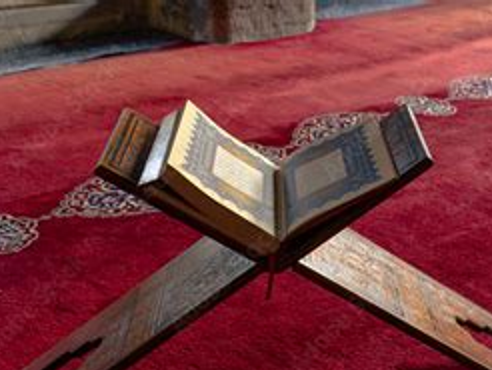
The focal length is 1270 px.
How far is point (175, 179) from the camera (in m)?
1.150
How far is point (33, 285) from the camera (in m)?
1.658
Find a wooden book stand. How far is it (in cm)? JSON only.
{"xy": [235, 273], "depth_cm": 125.2}
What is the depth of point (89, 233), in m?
1.812
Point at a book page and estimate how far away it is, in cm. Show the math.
Position in the image: (223, 171)
Edges: (179, 123), (277, 233)
Size in pixels = √((277 − 179)² + (233 − 123)²) = 147 px
Real size ≈ 14.5 cm
Distance from the camera = focal length × real size / size in pixels = 1270 × 14.5 / 147 = 125.3 cm
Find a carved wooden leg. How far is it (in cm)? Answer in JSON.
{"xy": [423, 311], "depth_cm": 134.9}
